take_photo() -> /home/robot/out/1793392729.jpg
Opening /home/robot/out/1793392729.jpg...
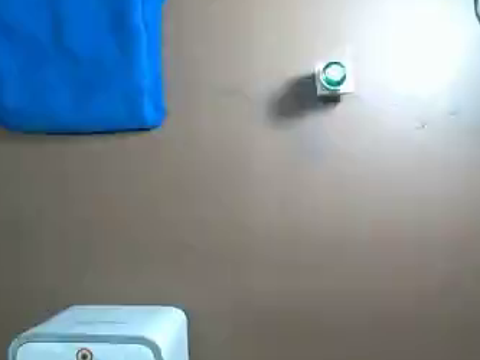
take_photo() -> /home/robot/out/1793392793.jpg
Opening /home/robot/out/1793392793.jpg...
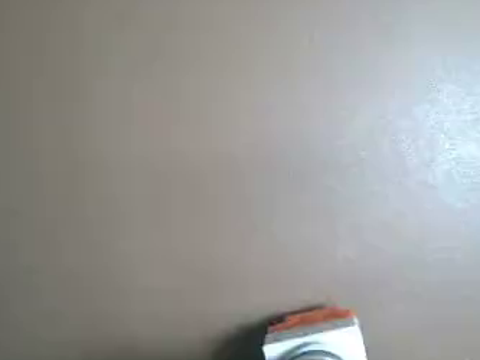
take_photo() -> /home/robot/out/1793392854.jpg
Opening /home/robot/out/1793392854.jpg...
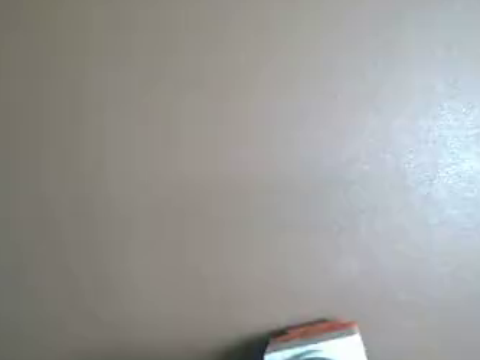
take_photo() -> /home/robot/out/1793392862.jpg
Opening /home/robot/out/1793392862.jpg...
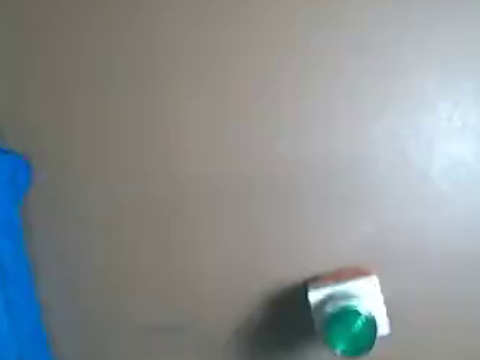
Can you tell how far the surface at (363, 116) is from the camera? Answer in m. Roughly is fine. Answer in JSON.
{"answer_m": 0.31}
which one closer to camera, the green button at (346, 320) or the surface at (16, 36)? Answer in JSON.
{"answer": "green button at (346, 320)"}
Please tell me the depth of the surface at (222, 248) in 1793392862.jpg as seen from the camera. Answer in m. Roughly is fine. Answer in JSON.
{"answer_m": 0.33}
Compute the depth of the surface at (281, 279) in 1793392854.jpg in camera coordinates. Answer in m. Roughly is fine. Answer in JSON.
{"answer_m": 0.24}
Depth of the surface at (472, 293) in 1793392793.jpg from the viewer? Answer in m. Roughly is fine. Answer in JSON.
{"answer_m": 0.24}
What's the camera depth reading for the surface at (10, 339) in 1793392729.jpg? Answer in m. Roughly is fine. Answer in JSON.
{"answer_m": 0.67}
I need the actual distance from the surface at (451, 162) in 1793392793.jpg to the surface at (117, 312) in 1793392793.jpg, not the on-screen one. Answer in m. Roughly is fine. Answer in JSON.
{"answer_m": 0.16}
